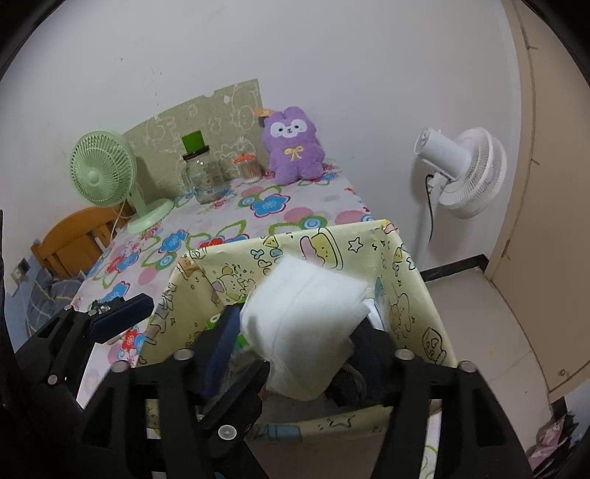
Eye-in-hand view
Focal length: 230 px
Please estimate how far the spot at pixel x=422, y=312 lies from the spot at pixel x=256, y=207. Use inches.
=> Around 16.0 inches.
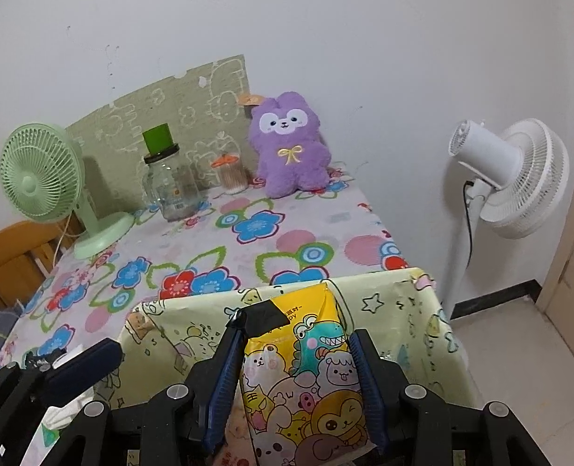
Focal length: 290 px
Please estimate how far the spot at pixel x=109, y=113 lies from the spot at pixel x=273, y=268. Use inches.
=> Around 22.0 inches.
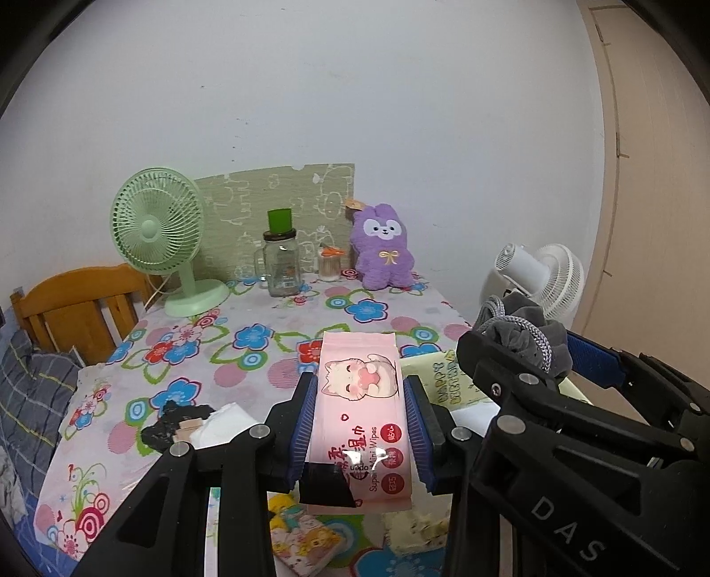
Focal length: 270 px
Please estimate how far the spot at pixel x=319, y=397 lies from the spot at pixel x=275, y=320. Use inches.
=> Around 16.2 inches.
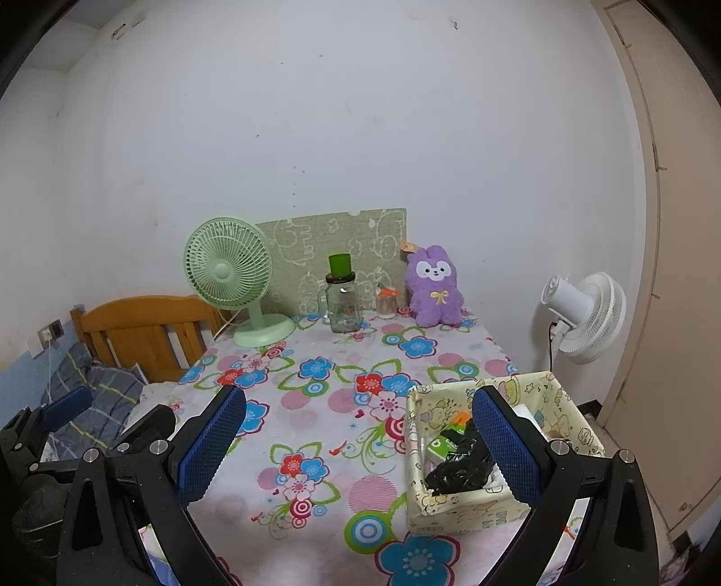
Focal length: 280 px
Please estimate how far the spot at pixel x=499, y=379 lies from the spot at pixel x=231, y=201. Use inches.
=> Around 30.6 inches.
